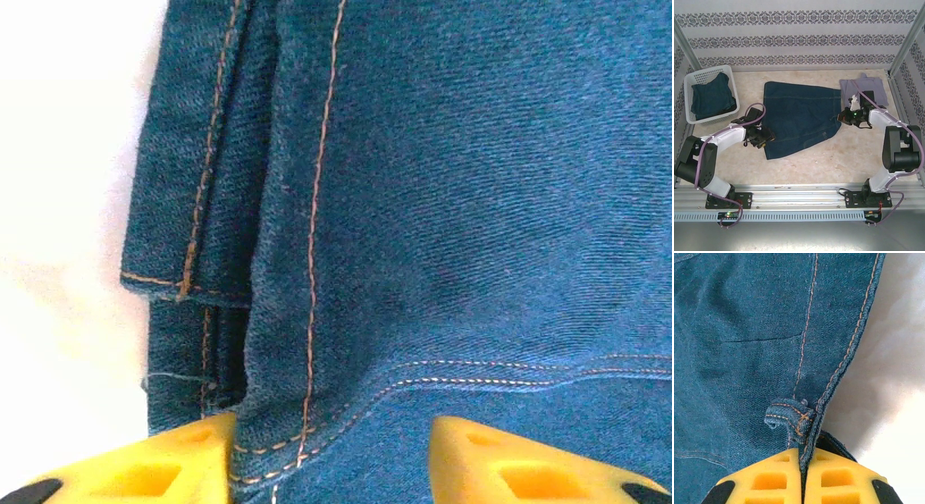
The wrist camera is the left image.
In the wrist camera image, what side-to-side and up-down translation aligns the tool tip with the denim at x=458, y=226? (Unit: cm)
2.6cm right, then 3.8cm up
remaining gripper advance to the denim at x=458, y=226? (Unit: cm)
2.5cm
